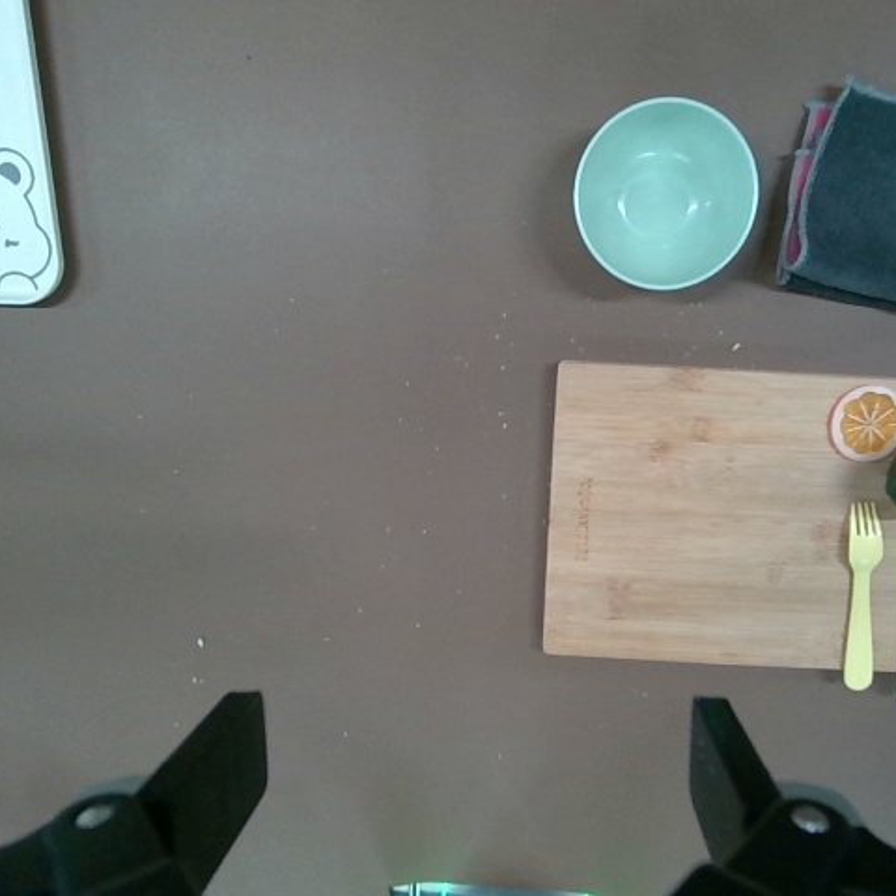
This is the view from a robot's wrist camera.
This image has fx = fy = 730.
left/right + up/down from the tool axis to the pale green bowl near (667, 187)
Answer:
4.2 inches to the right, 8.0 inches up
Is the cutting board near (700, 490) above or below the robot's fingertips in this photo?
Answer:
above
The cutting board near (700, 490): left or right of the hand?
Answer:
right
